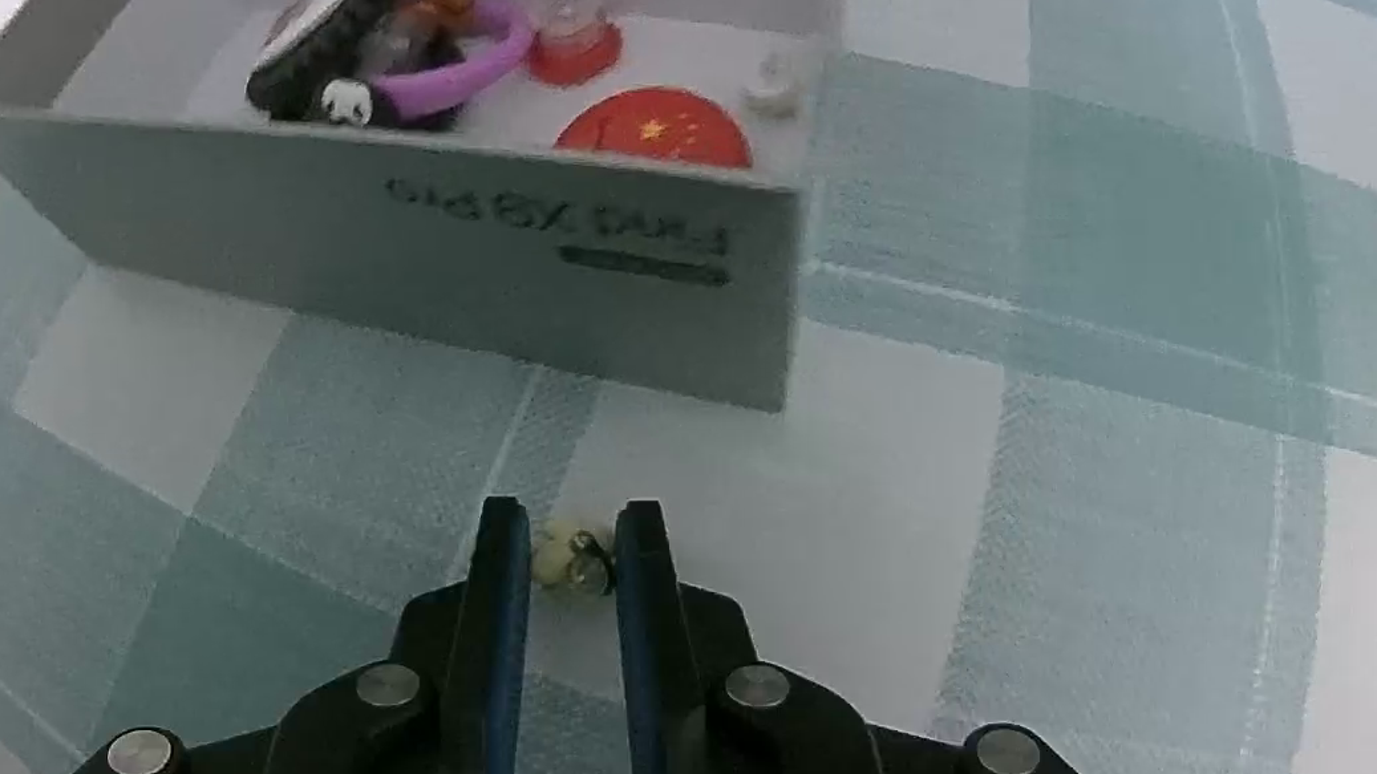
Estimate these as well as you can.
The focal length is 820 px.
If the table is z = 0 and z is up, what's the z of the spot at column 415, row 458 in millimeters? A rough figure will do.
0

